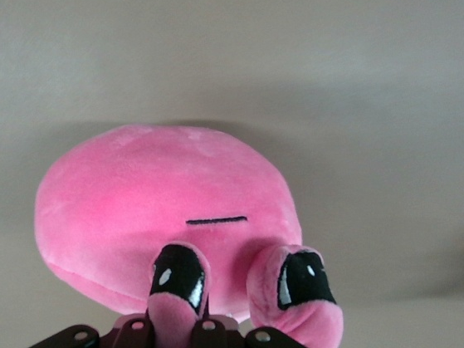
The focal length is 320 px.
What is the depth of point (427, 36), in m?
0.312
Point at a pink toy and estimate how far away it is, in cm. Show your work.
Position in the image: (160, 219)
Endpoints: (98, 301), (294, 208)
Size in the image = √((294 − 98)² + (301 − 208)²) = 217 px
True size ≈ 14.8 cm
Distance = focal length × true size / size in the image = 320 × 14.8 / 217 = 21.8 cm
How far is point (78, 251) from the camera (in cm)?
21.2
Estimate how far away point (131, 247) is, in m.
0.201
